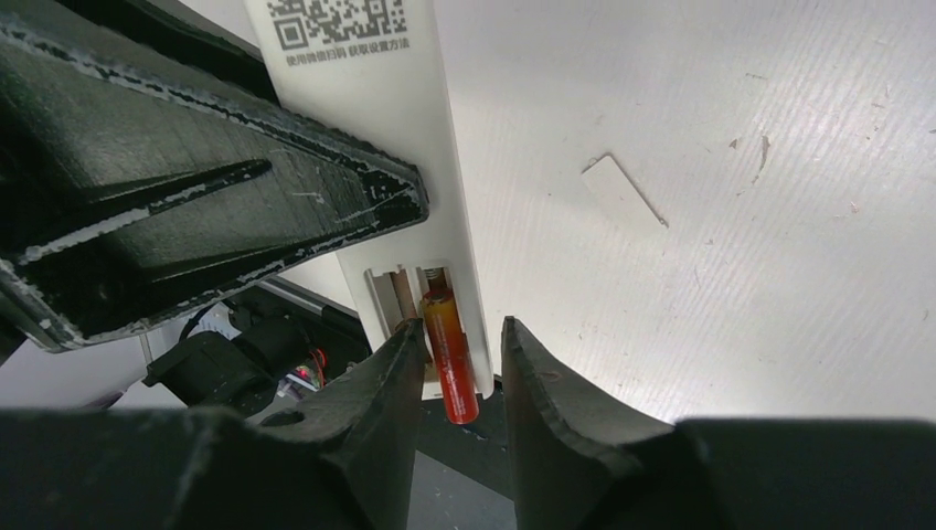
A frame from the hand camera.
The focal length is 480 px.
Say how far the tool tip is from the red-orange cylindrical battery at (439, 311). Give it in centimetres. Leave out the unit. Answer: 1.8
